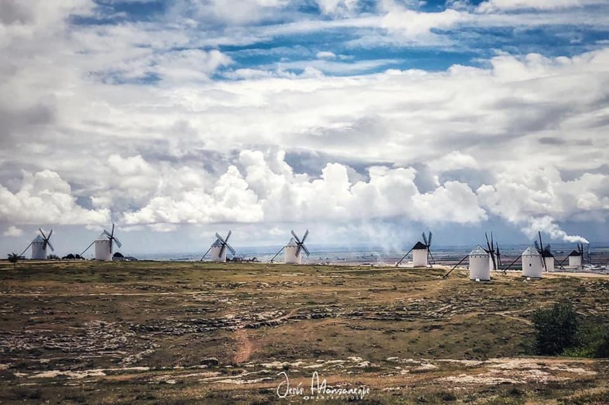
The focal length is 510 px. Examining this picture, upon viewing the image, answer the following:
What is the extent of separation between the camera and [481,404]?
29625 mm

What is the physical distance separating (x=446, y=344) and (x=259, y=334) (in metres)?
23.1

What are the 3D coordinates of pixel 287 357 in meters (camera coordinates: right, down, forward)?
(-1.93, 17.05, 56.03)

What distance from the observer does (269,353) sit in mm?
56969

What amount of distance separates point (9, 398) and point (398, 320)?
166ft

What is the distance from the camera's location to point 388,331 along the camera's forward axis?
67375 mm

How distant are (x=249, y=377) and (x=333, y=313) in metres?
31.2

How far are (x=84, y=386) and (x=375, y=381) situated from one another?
23512 mm

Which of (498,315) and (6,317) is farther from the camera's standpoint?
(498,315)

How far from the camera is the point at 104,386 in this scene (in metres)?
40.9

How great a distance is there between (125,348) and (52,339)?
8.30m

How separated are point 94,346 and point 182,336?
1008cm

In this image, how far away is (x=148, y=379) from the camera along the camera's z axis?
44.3 meters

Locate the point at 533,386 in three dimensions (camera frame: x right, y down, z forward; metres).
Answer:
(15.40, 12.41, 34.19)

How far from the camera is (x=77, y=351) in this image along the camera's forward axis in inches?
2169

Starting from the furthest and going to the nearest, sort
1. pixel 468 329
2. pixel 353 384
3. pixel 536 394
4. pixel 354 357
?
pixel 468 329 → pixel 354 357 → pixel 353 384 → pixel 536 394

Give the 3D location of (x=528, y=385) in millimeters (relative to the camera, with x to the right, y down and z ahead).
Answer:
(15435, 12589, 35031)

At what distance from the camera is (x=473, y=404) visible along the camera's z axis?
2980 centimetres

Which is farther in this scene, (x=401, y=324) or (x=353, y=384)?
(x=401, y=324)

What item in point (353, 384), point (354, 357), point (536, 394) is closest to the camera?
point (536, 394)

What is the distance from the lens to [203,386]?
39.8m

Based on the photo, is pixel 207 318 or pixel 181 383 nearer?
pixel 181 383

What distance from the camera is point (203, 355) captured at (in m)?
55.8
